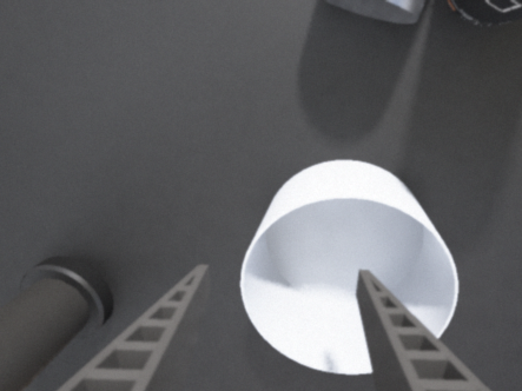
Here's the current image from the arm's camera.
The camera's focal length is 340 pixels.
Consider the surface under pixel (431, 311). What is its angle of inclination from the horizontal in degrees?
90

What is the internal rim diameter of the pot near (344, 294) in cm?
13.1

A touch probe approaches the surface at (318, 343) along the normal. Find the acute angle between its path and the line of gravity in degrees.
90

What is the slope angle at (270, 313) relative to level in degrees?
90

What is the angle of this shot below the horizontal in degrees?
67

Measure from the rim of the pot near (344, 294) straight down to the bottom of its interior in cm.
7.7

